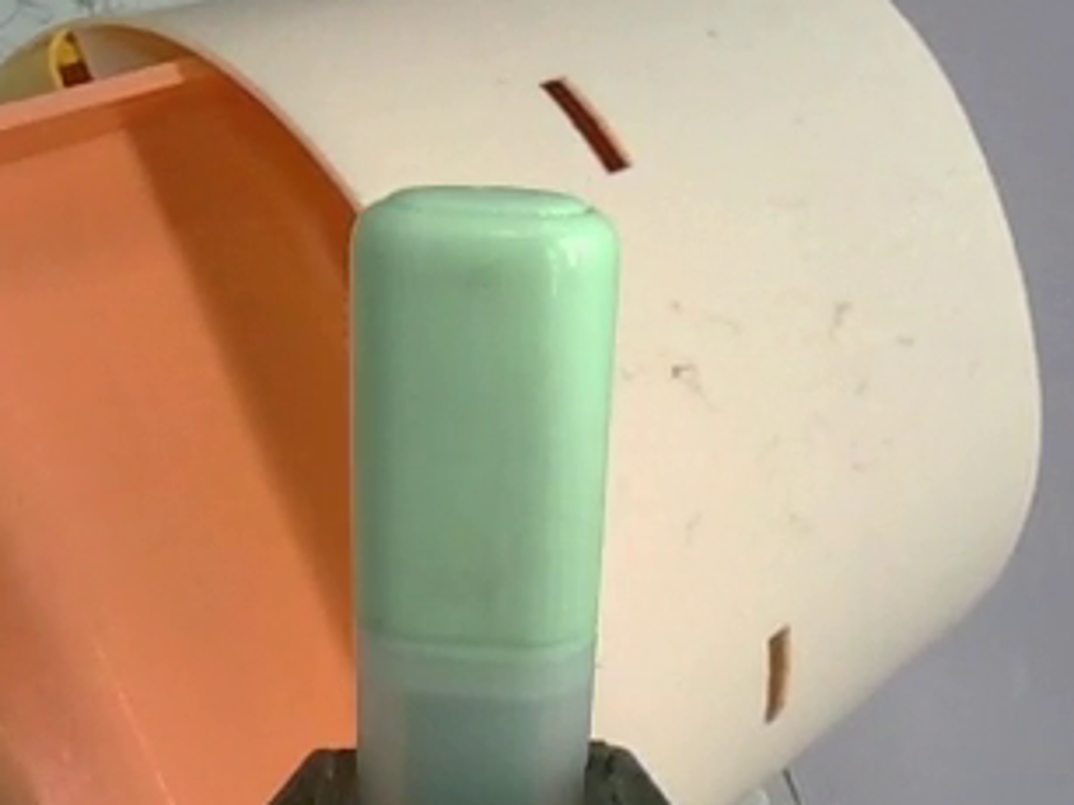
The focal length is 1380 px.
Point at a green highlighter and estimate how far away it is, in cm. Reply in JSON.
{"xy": [477, 281], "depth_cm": 11.4}
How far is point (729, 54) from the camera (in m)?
0.282
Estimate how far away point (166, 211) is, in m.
0.270
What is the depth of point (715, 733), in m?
0.273
